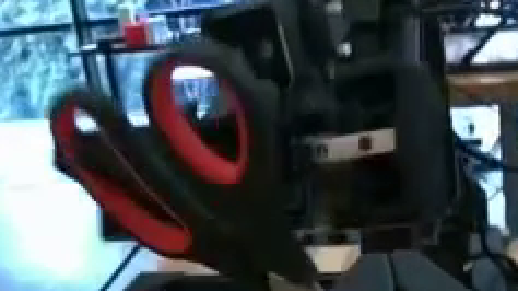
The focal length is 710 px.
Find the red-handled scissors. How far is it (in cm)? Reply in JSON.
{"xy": [189, 193], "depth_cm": 24.8}
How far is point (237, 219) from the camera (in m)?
0.257
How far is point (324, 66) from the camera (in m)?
0.301
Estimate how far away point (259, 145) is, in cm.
26.1
